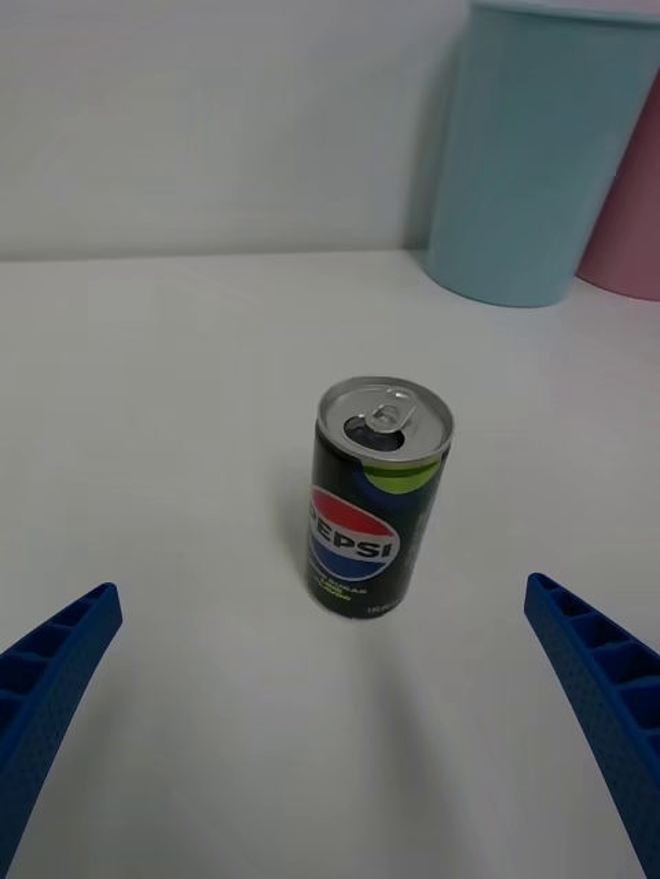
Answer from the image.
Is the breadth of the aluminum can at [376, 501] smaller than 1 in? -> no
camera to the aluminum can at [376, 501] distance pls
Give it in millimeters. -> 199 mm
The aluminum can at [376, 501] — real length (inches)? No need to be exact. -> 4 in
